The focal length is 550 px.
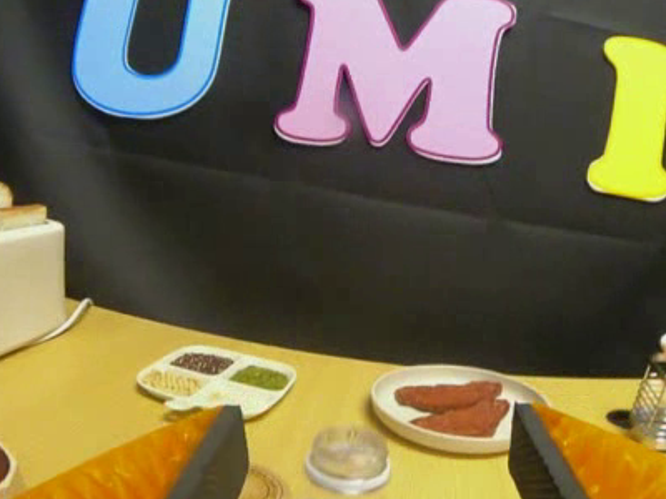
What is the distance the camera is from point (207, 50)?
81.1 centimetres

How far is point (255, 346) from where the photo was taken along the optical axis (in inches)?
28.70

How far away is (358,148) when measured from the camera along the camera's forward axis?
0.81m

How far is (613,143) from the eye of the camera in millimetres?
766

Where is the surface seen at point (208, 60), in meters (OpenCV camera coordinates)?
(-0.206, -0.341, 0.813)

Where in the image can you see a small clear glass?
[348,459]

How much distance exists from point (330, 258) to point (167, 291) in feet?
0.92

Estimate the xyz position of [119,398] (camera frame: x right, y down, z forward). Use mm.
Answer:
(-225, 183, 525)

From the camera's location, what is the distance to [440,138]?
0.79m

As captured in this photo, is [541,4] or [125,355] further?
[541,4]

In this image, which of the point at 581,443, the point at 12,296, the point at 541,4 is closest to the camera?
the point at 581,443

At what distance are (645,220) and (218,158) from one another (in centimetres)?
69.2

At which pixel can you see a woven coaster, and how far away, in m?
[260, 493], 0.366 m

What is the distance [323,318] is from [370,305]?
0.252 feet

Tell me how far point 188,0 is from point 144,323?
23.49 inches

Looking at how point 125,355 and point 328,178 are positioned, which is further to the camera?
point 328,178

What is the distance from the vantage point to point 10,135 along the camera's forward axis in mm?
865

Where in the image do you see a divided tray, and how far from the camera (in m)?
(217,378), 0.573 m

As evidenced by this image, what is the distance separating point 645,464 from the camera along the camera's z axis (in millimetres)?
99

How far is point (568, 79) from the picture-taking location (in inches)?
29.96
